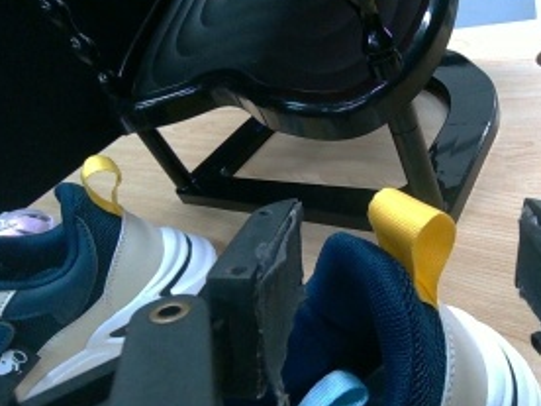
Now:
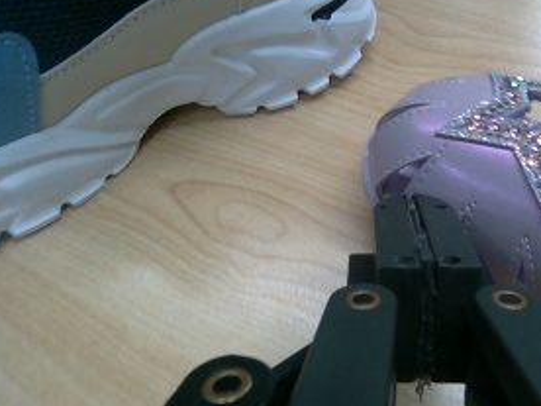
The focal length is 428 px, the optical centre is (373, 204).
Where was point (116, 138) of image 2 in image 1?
out of view
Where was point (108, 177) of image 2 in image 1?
out of view
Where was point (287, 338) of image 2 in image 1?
out of view
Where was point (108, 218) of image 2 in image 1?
out of view
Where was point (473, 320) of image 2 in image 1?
on the gripper
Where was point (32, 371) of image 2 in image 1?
out of view
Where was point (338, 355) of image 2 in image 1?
on the gripper
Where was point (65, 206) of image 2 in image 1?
out of view
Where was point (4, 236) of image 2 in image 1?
out of view
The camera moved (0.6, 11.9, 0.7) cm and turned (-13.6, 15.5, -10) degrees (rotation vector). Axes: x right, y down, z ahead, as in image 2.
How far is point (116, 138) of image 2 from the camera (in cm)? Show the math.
Same point in image 1: out of view, so can't triangulate
Depth ≈ 14.3 cm
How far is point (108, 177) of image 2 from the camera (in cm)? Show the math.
Same point in image 1: out of view, so can't triangulate
Depth ≈ 14.9 cm
